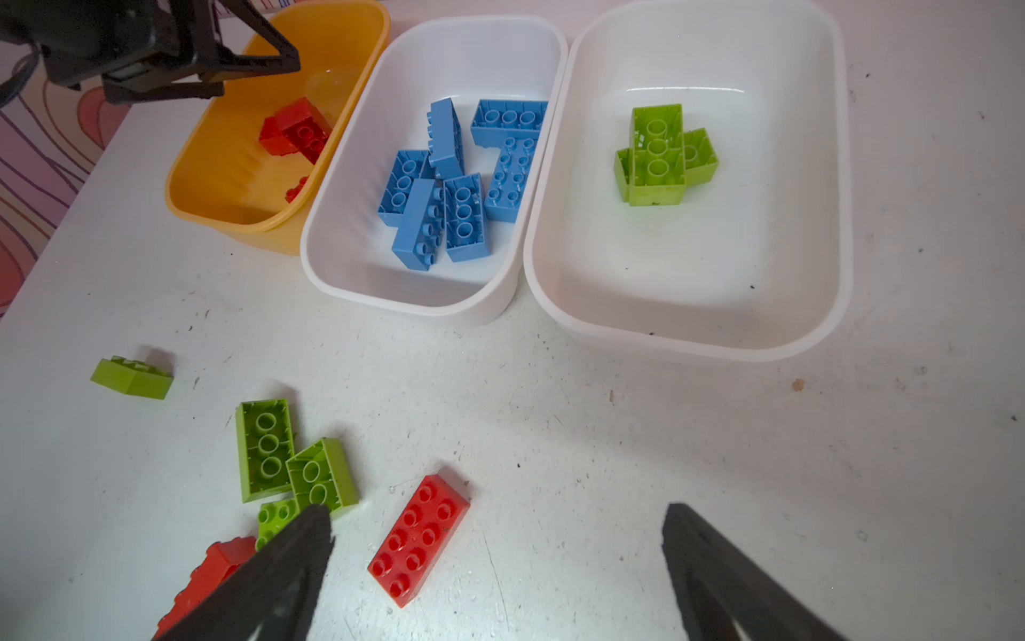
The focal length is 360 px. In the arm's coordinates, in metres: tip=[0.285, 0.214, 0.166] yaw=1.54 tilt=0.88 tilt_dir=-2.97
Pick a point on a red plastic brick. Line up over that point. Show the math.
Red plastic brick: pixel (414, 544)
Where the gripper would land: (547, 494)
Error right in the image ≈ -0.082 m
Error up in the image ≈ -0.026 m
Image right, in the arm's axes = (cos(yaw), sin(yaw)) = (cos(1.54), sin(1.54)) = (0.031, 1.000)
Image up, in the arm's axes = (-sin(yaw), cos(yaw)) = (-1.000, 0.031)
Move = error right × image right + error up × image up = -0.082 × (0.031, 1.000) + (-0.026) × (-1.000, 0.031) = (0.023, -0.083) m
Goal = tip + move = (0.285, 0.214) + (0.023, -0.083) = (0.308, 0.131) m
Distance to move = √(0.023² + (-0.083)²) = 0.086 m
Lined up to begin with (within 0.02 m)? 0.086 ≥ 0.02, so no
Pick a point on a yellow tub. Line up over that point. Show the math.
Yellow tub: pixel (229, 183)
Where the gripper would land: (547, 494)
Error right in the image ≈ -0.303 m
Error up in the image ≈ 0.274 m
Image right, in the arm's axes = (cos(yaw), sin(yaw)) = (cos(1.54), sin(1.54)) = (0.031, 1.000)
Image up, in the arm's axes = (-sin(yaw), cos(yaw)) = (-1.000, 0.031)
Move = error right × image right + error up × image up = -0.303 × (0.031, 1.000) + 0.274 × (-1.000, 0.031) = (-0.283, -0.295) m
Goal = tip + move = (0.285, 0.214) + (-0.283, -0.295) = (0.002, -0.081) m
Distance to move = √((-0.283)² + (-0.295)²) = 0.409 m
Lined up to begin with (within 0.02 m)? 0.409 ≥ 0.02, so no
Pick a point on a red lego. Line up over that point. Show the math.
Red lego: pixel (304, 125)
Where the gripper would land: (547, 494)
Error right in the image ≈ -0.217 m
Error up in the image ≈ 0.316 m
Image right, in the arm's axes = (cos(yaw), sin(yaw)) = (cos(1.54), sin(1.54)) = (0.031, 1.000)
Image up, in the arm's axes = (-sin(yaw), cos(yaw)) = (-1.000, 0.031)
Move = error right × image right + error up × image up = -0.217 × (0.031, 1.000) + 0.316 × (-1.000, 0.031) = (-0.323, -0.207) m
Goal = tip + move = (0.285, 0.214) + (-0.323, -0.207) = (-0.038, 0.007) m
Distance to move = √((-0.323)² + (-0.207)²) = 0.384 m
Lined up to begin with (within 0.02 m)? 0.384 ≥ 0.02, so no
